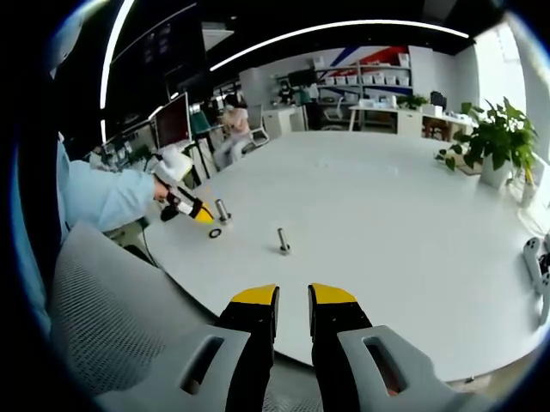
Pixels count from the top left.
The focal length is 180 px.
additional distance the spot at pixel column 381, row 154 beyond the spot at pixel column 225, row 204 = 12.9 centimeters
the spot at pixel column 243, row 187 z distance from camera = 62.0 centimeters
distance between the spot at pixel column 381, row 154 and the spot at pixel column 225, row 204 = 63.9 centimeters
